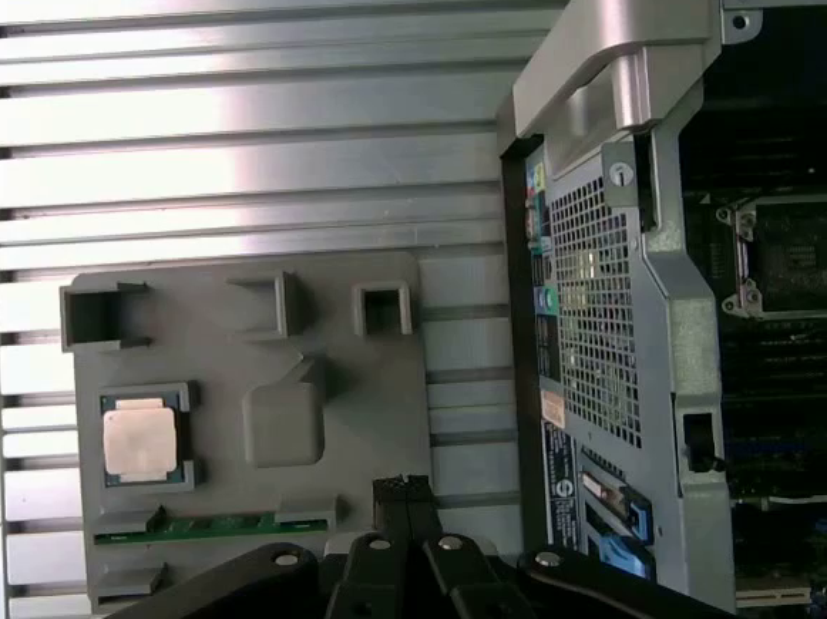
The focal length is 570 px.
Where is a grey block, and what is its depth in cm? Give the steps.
Position in the image: (281, 411)
Edge pixels: (242, 413), (322, 413)
Size in pixels = 322 − 242 = 80 px
Actual size ≈ 3.0 cm
Depth = focal length × actual size / size in pixels = 570 × 3.0 / 80 = 21.4 cm
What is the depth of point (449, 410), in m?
0.358
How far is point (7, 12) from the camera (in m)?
0.365
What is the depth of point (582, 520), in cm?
33.4
